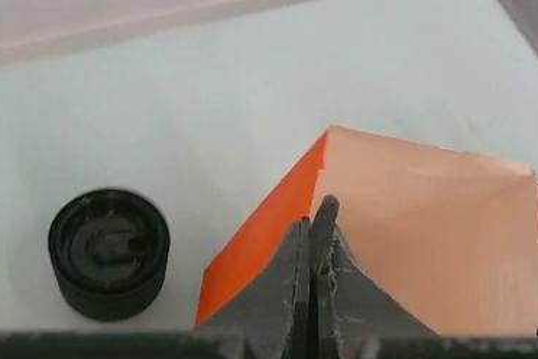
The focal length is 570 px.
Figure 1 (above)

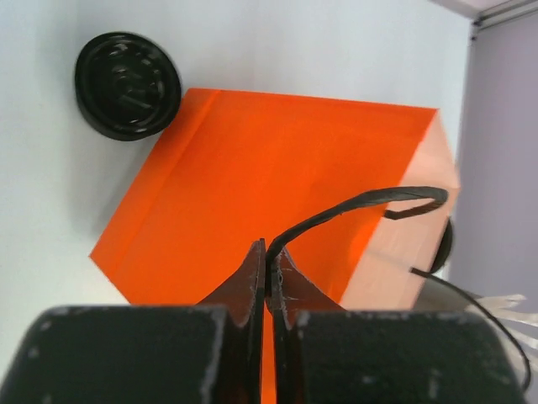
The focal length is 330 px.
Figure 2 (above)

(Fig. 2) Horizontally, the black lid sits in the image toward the left.
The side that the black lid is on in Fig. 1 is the left.
